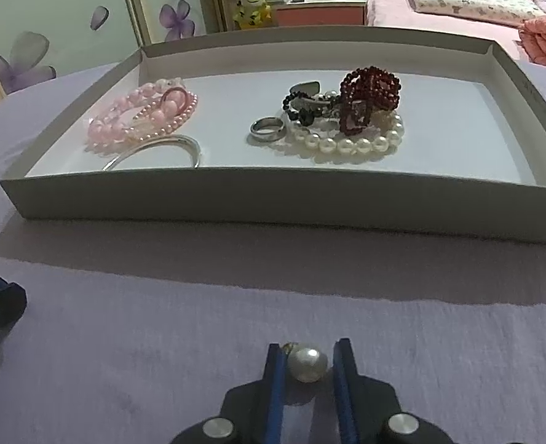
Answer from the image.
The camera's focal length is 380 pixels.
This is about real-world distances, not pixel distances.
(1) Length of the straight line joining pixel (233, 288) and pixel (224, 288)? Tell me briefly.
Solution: Looks like 0.4 centimetres.
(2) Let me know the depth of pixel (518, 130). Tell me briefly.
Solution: Around 19.8 centimetres.
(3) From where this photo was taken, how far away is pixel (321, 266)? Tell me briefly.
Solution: Maybe 15.0 centimetres.
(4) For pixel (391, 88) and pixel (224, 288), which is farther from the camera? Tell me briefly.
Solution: Pixel (391, 88) sits farther back.
